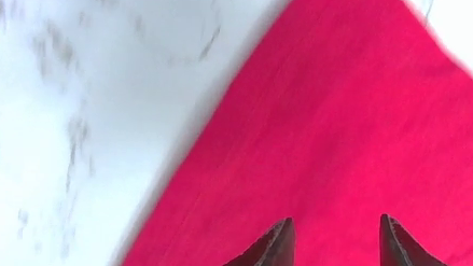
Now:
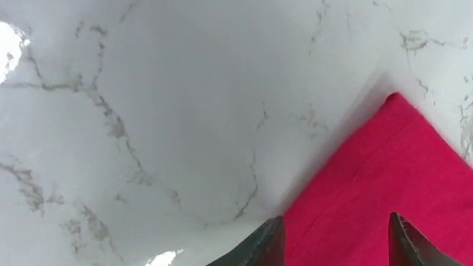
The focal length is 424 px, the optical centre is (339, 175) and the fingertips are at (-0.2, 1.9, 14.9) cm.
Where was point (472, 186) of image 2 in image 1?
[433, 53]
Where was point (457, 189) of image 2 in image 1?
[418, 53]
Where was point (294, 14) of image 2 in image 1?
out of view
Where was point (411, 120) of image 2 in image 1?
out of view
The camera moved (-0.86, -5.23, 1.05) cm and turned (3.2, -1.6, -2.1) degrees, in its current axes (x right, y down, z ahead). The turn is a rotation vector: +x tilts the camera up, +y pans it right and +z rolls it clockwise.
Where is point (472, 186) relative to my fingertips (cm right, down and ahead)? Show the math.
Same point in image 1: (433, 53)
Lens distortion: small
Corrected for the turn = (433, 53) rotated by (-3.2, 1.6, 2.1) degrees = (448, 81)
Disparity in y = 81 - 186 = -105 px
Pixels from centre = 81 - 175 = -94 px
Depth = (focal length * move down - pixels from centre * move ahead) / disparity = (424 * (-5.23) - (-94) * 1.05) / (-105) = (-2217.52 - (-98.7)) / (-105) = -2118.82 / (-105) = 20.2 cm
Right of the camera = (x - centre x) * depth / focal length = (472 - 339) * 20.2 / 424 = 6.3 cm
Down from the camera = (y - centre y) * depth / focal length = (186 - 175) * 20.2 / 424 = 0.5 cm
From the fingertips = (right, down, depth) - fingertips = (6.3, 0.5, 20.2) - (-0.2, 1.9, 14.9) = (6.5, -1.4, 5.3) cm
Is that point where the fingertips would close? no
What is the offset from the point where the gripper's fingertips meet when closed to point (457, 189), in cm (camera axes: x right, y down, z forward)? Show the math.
Same point in image 1: (418, 53)
Lens distortion: small
Corrected for the turn = (418, 53) rotated by (-3.2, 1.6, 2.1) degrees = (433, 81)
Disparity in y = 81 - 189 = -108 px
Pixels from centre = 81 - 175 = -94 px
Depth = (focal length * move down - pixels from centre * move ahead) / disparity = (424 * (-5.23) - (-94) * 1.05) / (-108) = (-2217.52 - (-98.7)) / (-108) = -2118.82 / (-108) = 19.6 cm
Right of the camera = (x - centre x) * depth / focal length = (457 - 339) * 19.6 / 424 = 5.5 cm
Down from the camera = (y - centre y) * depth / focal length = (189 - 175) * 19.6 / 424 = 0.6 cm
From the fingertips = (right, down, depth) - fingertips = (5.5, 0.6, 19.6) - (-0.2, 1.9, 14.9) = (5.7, -1.3, 4.7) cm
Is that point where the fingertips would close? no
